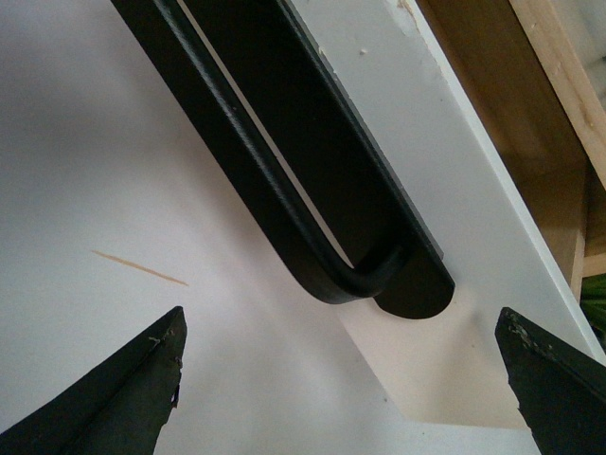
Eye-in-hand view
sensor-to-spot at x=364, y=320 distance (meters): 0.138
camera-to-spot at x=222, y=298 distance (meters): 0.253
farther from viewpoint the spot at x=512, y=316 vs the spot at x=48, y=57: spot at x=48, y=57
camera-to-spot at x=283, y=35 distance (meters): 0.095
